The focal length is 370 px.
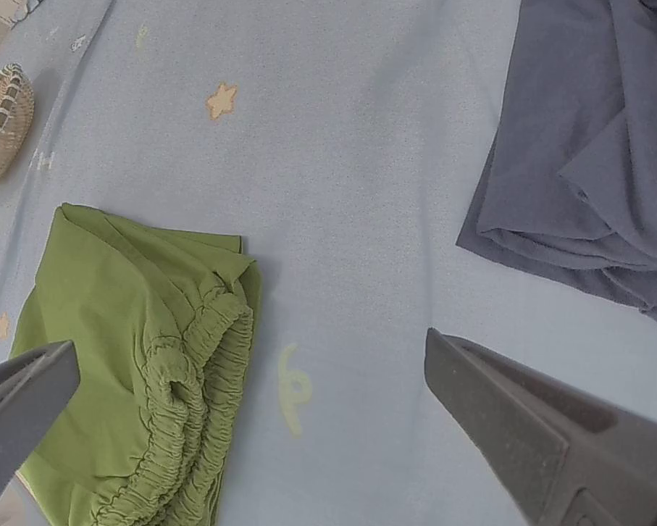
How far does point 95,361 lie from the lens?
241 millimetres

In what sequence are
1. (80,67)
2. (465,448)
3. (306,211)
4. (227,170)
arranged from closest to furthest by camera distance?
(465,448) < (306,211) < (227,170) < (80,67)

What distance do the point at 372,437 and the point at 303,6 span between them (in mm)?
323

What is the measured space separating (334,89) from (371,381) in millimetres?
191

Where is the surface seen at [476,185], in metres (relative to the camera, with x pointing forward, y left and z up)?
(0.204, -0.082, 0.039)

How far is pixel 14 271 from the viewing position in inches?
16.04

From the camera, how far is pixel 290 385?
230 mm

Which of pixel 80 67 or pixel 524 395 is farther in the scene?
pixel 80 67

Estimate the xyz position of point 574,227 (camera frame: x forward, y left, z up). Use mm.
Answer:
(158, -109, 10)

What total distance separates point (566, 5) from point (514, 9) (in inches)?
1.63

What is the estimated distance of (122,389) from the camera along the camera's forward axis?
0.782 feet

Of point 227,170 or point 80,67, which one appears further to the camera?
point 80,67

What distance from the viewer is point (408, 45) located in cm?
23.0

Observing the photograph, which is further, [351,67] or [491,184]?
[351,67]

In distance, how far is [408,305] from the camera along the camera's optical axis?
0.21 meters

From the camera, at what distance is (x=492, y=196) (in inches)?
7.38

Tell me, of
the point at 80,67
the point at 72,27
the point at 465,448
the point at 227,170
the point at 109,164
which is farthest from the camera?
the point at 72,27

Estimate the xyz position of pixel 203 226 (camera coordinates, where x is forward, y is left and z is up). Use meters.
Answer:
(0.278, 0.095, 0.026)

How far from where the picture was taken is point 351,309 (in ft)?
0.73

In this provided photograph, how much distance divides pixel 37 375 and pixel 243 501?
20.5 centimetres

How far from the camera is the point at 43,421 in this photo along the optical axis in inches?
2.72

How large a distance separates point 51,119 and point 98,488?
0.50 metres

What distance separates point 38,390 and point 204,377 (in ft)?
0.55
